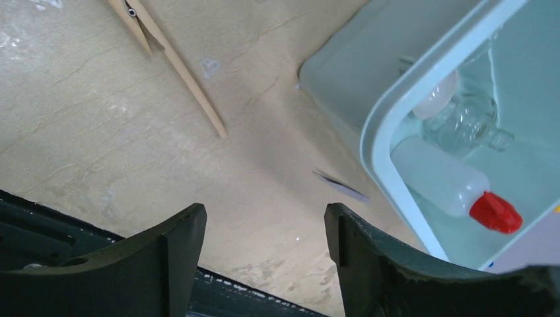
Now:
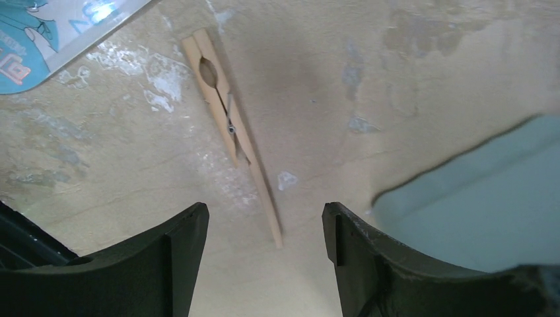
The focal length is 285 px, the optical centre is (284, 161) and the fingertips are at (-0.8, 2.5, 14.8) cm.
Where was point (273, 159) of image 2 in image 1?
[189, 45]
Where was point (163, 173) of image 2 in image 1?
[81, 83]
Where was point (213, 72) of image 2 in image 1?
out of view
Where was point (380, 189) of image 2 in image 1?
[301, 59]
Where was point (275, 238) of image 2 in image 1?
[219, 132]
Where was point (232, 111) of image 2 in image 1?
out of view
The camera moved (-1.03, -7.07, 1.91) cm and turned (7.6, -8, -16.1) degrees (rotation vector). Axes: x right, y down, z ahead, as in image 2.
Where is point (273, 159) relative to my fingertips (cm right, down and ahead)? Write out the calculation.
Same point in image 1: (189, 45)
Lens distortion: small
Without the rotation = (189, 45) rotated by (-7.6, 8, 16.1) degrees = (262, 75)
Shift in y = 75 - 159 = -84 px
Pixels from centre = 75 - 161 = -86 px
Depth = (focal length * move down - pixels from centre * move ahead) / shift = (285 * (-7.07) - (-86) * 1.91) / (-84) = (-2014.95 - (-164.26)) / (-84) = -1850.69 / (-84) = 22.0 cm
Right of the camera = (x - centre x) * depth / focal length = (273 - 284) * 22.0 / 285 = -0.8 cm
Down from the camera = (y - centre y) * depth / focal length = (159 - 161) * 22.0 / 285 = -0.2 cm
From the fingertips = (right, down, depth) - fingertips = (-0.8, -0.2, 22.0) - (-0.8, 2.5, 14.8) = (0.0, -2.7, 7.2) cm
Between the fingers? no
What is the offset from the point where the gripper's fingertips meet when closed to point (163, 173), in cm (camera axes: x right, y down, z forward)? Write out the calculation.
Same point in image 1: (81, 83)
Lens distortion: small
Without the rotation = (81, 83) rotated by (-7.6, 8, 16.1) degrees = (162, 85)
Shift in y = 85 - 173 = -88 px
Pixels from centre = 85 - 161 = -76 px
Depth = (focal length * move down - pixels from centre * move ahead) / shift = (285 * (-7.07) - (-76) * 1.91) / (-88) = (-2014.95 - (-145.16)) / (-88) = -1869.79 / (-88) = 21.2 cm
Right of the camera = (x - centre x) * depth / focal length = (163 - 284) * 21.2 / 285 = -9.0 cm
Down from the camera = (y - centre y) * depth / focal length = (173 - 161) * 21.2 / 285 = 0.9 cm
From the fingertips = (right, down, depth) - fingertips = (-9.0, 0.9, 21.2) - (-0.8, 2.5, 14.8) = (-8.2, -1.6, 6.4) cm
Between the fingers? no
